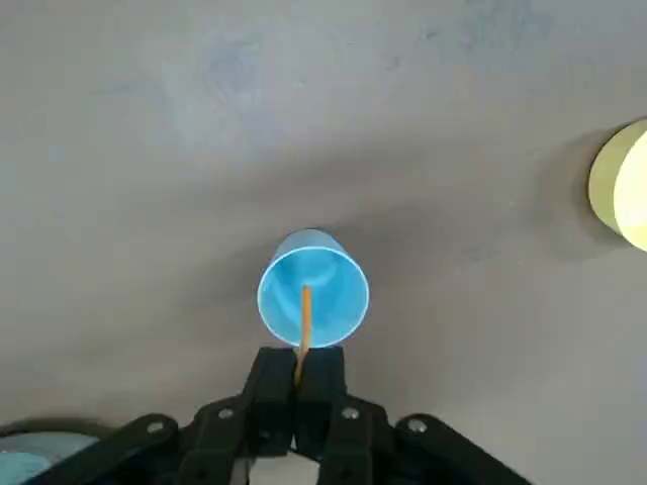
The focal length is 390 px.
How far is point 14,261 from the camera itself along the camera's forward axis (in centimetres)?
31.9

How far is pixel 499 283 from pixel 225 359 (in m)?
0.266

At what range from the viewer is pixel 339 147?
316mm

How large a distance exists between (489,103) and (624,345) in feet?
0.963

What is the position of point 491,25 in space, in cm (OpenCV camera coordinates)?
(12.8, -17.1, 30.0)

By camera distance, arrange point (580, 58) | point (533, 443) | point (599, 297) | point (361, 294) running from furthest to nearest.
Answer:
1. point (533, 443)
2. point (599, 297)
3. point (580, 58)
4. point (361, 294)

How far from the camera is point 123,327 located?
0.345 metres

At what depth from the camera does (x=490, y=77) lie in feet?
1.021

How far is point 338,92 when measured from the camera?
0.304 m

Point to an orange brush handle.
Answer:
[304, 327]

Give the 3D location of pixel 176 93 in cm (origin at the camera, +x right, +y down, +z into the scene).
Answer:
(-11.3, -11.6, 29.3)

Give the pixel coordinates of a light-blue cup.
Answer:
(315, 286)

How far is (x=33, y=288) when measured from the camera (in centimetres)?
32.7

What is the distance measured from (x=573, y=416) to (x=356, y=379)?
9.91 inches

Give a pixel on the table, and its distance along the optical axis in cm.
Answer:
[153, 152], 30.4 cm

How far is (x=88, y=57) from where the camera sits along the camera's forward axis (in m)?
0.281

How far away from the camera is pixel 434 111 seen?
0.315 metres

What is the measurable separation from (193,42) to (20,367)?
319 millimetres

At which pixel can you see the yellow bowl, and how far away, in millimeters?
(622,182), 303 millimeters

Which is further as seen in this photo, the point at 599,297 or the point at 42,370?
the point at 599,297

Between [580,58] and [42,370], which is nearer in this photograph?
[580,58]
